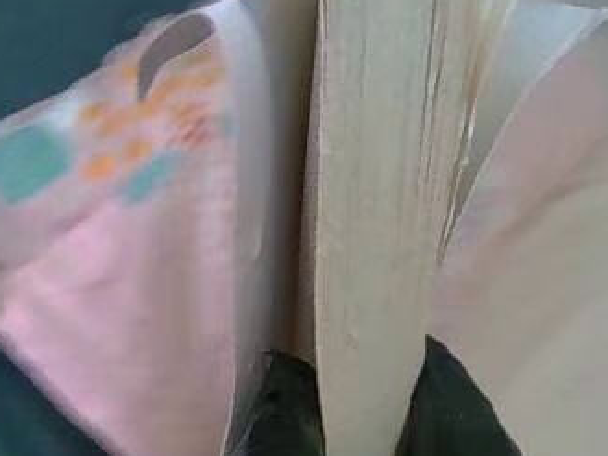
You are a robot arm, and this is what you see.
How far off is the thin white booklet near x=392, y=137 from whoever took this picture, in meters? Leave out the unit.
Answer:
0.08
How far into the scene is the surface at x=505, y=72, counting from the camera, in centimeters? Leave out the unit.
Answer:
10
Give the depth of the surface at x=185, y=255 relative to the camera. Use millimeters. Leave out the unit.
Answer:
446
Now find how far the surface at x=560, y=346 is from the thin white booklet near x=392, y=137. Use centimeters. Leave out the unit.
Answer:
59
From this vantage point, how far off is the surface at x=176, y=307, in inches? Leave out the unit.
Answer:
18
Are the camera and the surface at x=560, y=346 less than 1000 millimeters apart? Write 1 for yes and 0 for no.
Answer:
1
